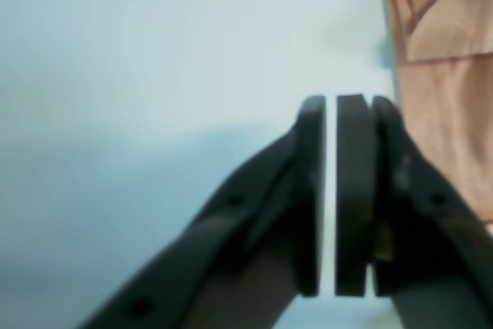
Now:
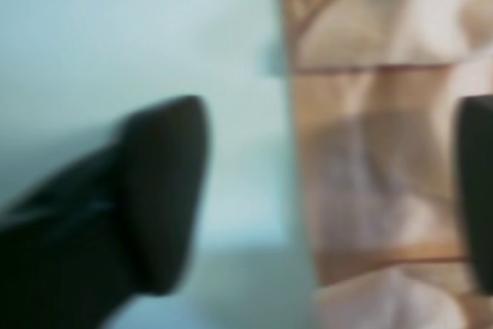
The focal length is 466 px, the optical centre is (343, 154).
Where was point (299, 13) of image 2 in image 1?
[405, 14]
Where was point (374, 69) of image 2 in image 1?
[470, 58]
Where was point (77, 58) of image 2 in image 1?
[225, 63]
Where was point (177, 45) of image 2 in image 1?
[304, 47]
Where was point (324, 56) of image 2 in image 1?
[427, 50]
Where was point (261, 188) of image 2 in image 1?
hidden
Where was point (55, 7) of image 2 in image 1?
[207, 23]
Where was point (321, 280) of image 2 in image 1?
hidden
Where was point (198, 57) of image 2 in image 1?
[321, 56]
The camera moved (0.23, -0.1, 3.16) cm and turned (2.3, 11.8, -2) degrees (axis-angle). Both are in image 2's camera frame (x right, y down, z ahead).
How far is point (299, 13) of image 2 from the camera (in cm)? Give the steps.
In image 1: (405, 14)
Lens distortion: small
Without the rotation = (405, 14) rotated by (-2.3, -11.8, 2) degrees = (313, 36)
Parallax in y = 36 − 13 = 23 px
Pixels from centre = 36 − 154 = -118 px
Depth = (focal length × move down − pixels from centre × move ahead) ÷ parallax = (466 × (-0.1) − (-118) × 3.16) ÷ 23 = (-46.6 − (-372.88)) ÷ 23 = 326.28 ÷ 23 = 14.2 cm
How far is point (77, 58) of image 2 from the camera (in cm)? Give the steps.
In image 1: (225, 63)
Lens distortion: small
Without the rotation = (225, 63) rotated by (-2.3, -11.8, 2) degrees = (120, 70)
Parallax in x = 120 − 77 = 43 px
Pixels from centre = 120 − 343 = -223 px
Depth = (focal length × move right − pixels from centre × move ahead) ÷ parallax = (466 × 0.23 − (-223) × 3.16) ÷ 43 = (107.18 − (-704.68)) ÷ 43 = 811.86 ÷ 43 = 18.9 cm
